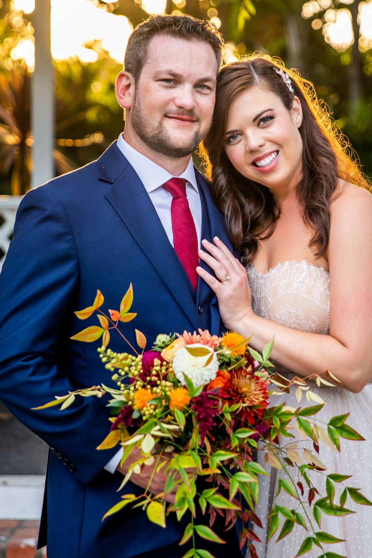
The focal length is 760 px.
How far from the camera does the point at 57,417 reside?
1.97m

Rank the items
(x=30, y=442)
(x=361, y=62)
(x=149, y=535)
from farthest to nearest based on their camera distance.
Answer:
(x=361, y=62) > (x=30, y=442) > (x=149, y=535)

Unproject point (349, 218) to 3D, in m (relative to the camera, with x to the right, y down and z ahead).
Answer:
(0.54, -0.20, 2.47)

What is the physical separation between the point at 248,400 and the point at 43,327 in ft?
1.92

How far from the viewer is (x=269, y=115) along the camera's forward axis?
254cm

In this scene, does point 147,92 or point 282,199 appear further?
point 282,199

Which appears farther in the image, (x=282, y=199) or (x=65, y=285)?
(x=282, y=199)

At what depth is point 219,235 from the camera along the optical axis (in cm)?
243

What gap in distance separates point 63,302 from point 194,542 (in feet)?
2.34

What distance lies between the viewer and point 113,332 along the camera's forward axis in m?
2.11

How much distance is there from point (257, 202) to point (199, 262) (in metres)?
0.56

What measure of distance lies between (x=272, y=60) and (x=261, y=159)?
0.50 m

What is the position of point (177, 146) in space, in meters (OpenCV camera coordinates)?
(-0.03, -0.39, 2.23)

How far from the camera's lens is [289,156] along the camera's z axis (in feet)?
8.46

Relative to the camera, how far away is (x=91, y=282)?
2.09 meters

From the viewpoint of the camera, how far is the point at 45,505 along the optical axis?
7.49 ft

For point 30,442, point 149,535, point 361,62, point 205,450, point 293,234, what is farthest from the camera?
point 361,62

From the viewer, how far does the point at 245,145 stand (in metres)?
2.55

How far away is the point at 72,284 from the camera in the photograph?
2054mm

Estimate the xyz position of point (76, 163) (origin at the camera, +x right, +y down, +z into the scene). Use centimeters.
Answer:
(-168, -176, 1162)

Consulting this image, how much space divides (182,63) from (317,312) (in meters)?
0.93

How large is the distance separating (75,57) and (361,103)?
6.18 metres

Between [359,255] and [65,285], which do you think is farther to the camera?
[359,255]
